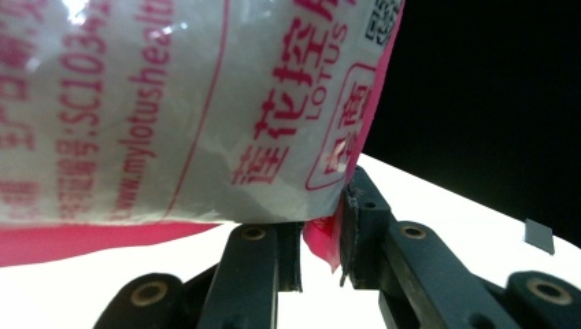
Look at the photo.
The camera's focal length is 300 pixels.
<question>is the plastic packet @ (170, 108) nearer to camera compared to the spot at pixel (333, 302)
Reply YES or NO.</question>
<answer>YES</answer>
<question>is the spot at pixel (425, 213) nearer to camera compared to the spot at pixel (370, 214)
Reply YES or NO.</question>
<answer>NO</answer>
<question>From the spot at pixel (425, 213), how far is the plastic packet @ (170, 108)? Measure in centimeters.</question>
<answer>~23.9 cm</answer>
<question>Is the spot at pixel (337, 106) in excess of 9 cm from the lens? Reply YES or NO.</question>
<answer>NO</answer>
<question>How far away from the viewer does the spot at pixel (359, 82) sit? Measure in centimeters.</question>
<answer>~6.1 cm</answer>
